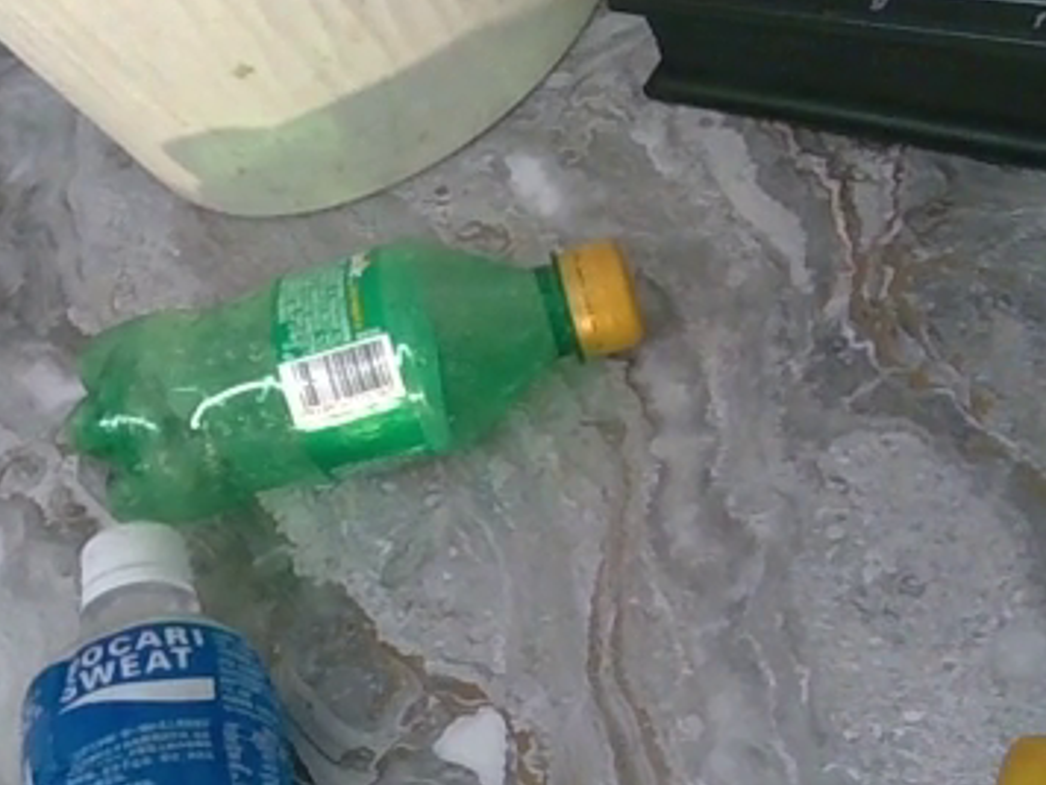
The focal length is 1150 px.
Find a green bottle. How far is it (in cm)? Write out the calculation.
Position in the image: (389, 354)
Edge pixels: (75, 446), (629, 287)
Apparent span = √((629 - 75)² + (446 - 287)²) = 576 px
Actual span ≈ 15.8 cm
Distance = focal length · actual span / apparent span = 1150 · 15.8 / 576 = 31.5 cm
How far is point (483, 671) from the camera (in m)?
0.297
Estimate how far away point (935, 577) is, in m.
0.259
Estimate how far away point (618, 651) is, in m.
0.283
